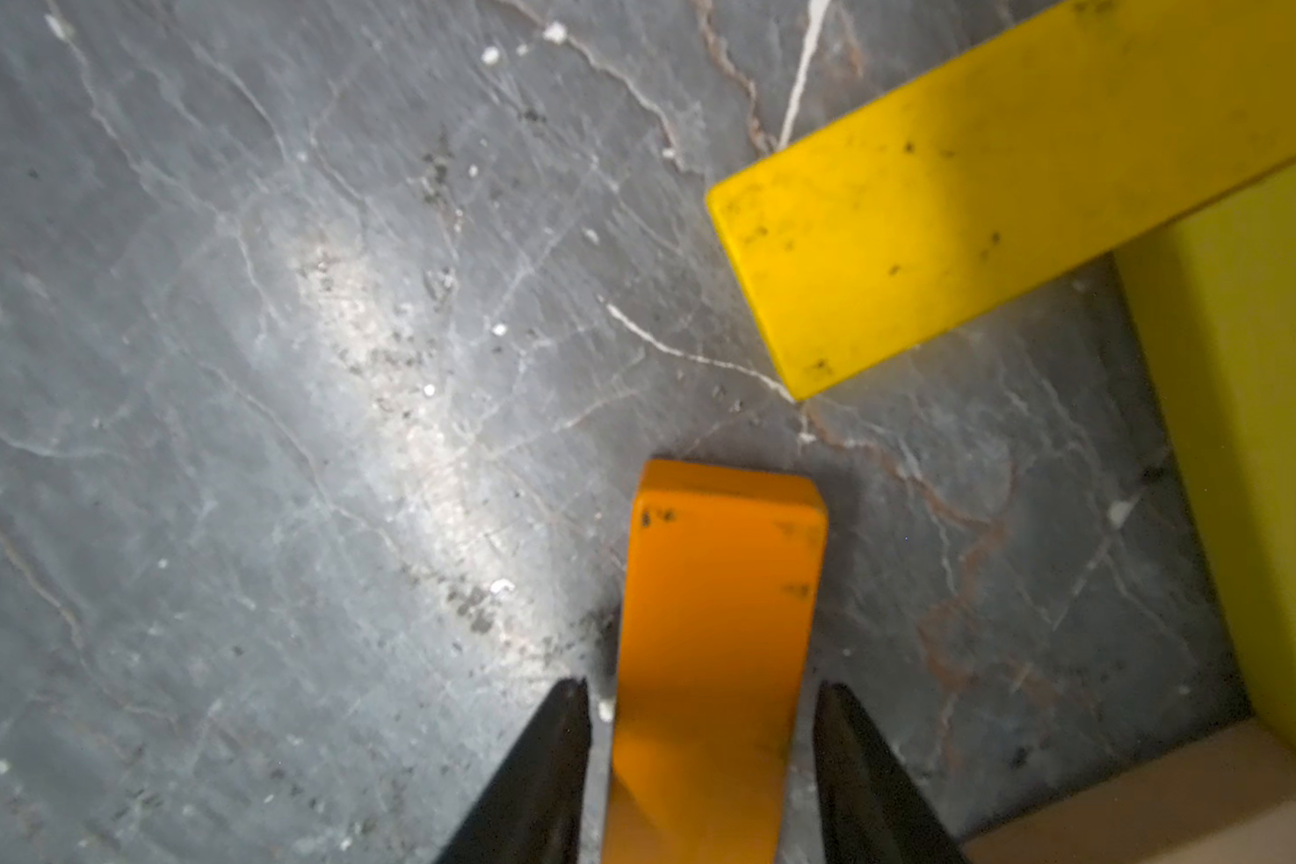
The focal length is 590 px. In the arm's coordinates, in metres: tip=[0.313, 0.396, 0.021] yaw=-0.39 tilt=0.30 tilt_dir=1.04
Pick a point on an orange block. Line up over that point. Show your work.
Orange block: at (720, 594)
Spot straight below the gripper: (713, 709)
Gap right in the picture ≈ 0.001 m
Gap up in the picture ≈ 0.024 m
Picture right, in the arm's axes = (cos(yaw), sin(yaw)) = (cos(-0.39), sin(-0.39)) = (0.925, -0.380)
Picture up, in the arm's axes = (-sin(yaw), cos(yaw)) = (0.380, 0.925)
Move = gap right × picture right + gap up × picture up = 0.001 × (0.925, -0.380) + 0.024 × (0.380, 0.925) = (0.010, 0.022) m
Target = tip + move = (0.313, 0.396) + (0.010, 0.022) = (0.323, 0.418) m
Length of the move = √(0.010² + 0.022²) = 0.024 m
Lined up already (within 0.02 m)? 0.024 ≥ 0.02, so no
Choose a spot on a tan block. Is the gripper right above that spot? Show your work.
Tan block: at (1266, 811)
Spot straight below the gripper: (713, 709)
Gap right in the picture ≈ 0.087 m
Gap up in the picture ≈ -0.013 m
Picture right, in the arm's axes = (cos(yaw), sin(yaw)) = (cos(-0.39), sin(-0.39)) = (0.925, -0.380)
Picture up, in the arm's axes = (-sin(yaw), cos(yaw)) = (0.380, 0.925)
Move = gap right × picture right + gap up × picture up = 0.087 × (0.925, -0.380) + (-0.013) × (0.380, 0.925) = (0.076, -0.045) m
Target = tip + move = (0.313, 0.396) + (0.076, -0.045) = (0.389, 0.351) m
Length of the move = √(0.076² + (-0.045)²) = 0.088 m
Lined up (within 0.02 m)? 0.088 ≥ 0.02, so no
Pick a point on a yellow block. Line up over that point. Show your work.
Yellow block: at (1074, 119)
Spot straight below the gripper: (713, 709)
Gap right in the picture ≈ 0.043 m
Gap up in the picture ≈ 0.082 m
Picture right, in the arm's axes = (cos(yaw), sin(yaw)) = (cos(-0.39), sin(-0.39)) = (0.925, -0.380)
Picture up, in the arm's axes = (-sin(yaw), cos(yaw)) = (0.380, 0.925)
Move = gap right × picture right + gap up × picture up = 0.043 × (0.925, -0.380) + 0.082 × (0.380, 0.925) = (0.071, 0.060) m
Target = tip + move = (0.313, 0.396) + (0.071, 0.060) = (0.384, 0.456) m
Length of the move = √(0.071² + 0.060²) = 0.093 m
Lined up already (within 0.02 m)? 0.093 ≥ 0.02, so no
